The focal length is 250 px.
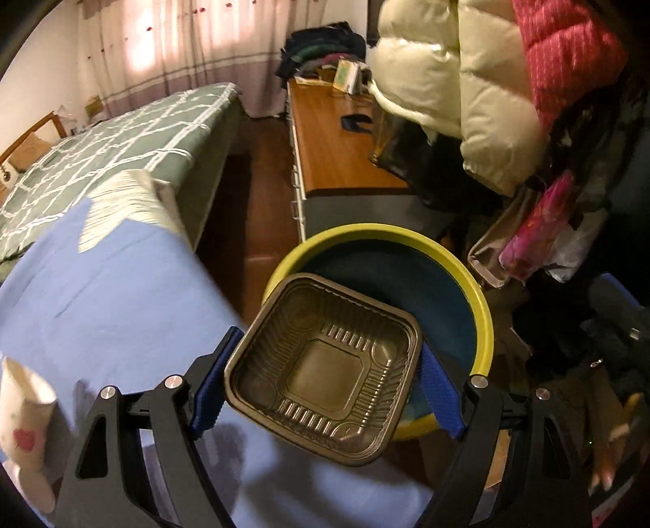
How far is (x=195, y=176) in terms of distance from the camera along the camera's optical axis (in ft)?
2.779

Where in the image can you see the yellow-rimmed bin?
(484, 313)

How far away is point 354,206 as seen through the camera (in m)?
0.583

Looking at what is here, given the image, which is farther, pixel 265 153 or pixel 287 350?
pixel 265 153

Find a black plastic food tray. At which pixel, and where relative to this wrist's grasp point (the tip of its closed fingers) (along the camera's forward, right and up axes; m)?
(322,369), offset (-0.020, 0.000, -0.013)

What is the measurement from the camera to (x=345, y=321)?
11.8cm

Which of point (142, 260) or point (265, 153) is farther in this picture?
point (265, 153)

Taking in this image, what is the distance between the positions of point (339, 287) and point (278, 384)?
52 millimetres

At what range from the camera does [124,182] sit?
23.7cm

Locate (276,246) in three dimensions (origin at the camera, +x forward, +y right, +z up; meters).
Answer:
(1.345, -0.249, 0.116)

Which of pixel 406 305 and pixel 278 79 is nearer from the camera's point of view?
pixel 406 305

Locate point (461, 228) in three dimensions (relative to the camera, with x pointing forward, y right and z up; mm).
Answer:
(494, 312, 88)

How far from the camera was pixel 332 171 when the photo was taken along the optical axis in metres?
0.596

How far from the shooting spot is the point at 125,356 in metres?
0.131

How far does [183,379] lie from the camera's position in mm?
69

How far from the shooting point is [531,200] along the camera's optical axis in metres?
0.224

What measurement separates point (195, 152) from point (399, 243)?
2.813 ft

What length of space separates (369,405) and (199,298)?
0.138 m

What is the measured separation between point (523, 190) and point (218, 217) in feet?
5.047
